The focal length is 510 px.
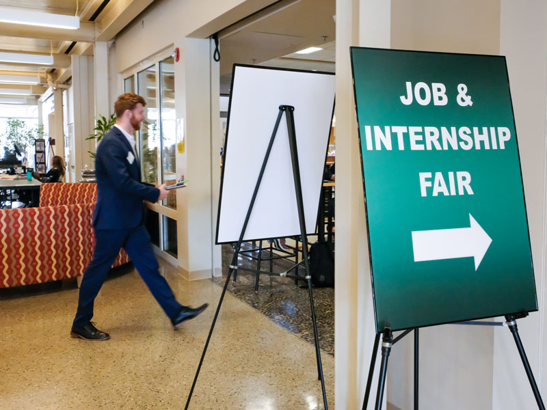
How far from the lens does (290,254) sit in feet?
17.3

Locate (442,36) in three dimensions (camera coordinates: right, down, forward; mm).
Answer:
(704, -704, 2102)

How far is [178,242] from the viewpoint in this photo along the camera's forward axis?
537 centimetres

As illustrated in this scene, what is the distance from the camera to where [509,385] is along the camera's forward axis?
6.47 ft

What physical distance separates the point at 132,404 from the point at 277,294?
2054mm

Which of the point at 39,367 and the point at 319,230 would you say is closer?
the point at 39,367

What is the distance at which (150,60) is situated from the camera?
20.3 feet

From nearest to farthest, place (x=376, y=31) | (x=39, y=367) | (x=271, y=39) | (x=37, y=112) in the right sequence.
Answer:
(x=376, y=31) → (x=39, y=367) → (x=271, y=39) → (x=37, y=112)

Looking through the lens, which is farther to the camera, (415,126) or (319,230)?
(319,230)

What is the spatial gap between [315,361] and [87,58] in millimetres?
8456

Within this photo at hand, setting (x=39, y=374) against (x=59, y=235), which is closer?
(x=39, y=374)

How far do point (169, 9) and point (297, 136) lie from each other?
3.37 m

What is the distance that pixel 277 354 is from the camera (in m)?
3.13

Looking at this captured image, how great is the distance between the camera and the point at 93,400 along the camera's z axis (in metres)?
2.59

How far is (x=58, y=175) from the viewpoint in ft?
30.1

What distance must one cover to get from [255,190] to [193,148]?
2606mm

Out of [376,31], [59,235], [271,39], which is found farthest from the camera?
[271,39]

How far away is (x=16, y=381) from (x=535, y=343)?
8.63 feet

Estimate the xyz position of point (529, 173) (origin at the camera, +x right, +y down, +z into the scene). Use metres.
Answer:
(1.01, -0.12, 1.98)

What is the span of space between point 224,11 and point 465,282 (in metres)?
3.24

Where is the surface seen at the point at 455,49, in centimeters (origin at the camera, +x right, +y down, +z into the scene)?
(75, -64, 206)

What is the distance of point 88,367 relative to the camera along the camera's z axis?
3009 millimetres

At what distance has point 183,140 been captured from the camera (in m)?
5.05
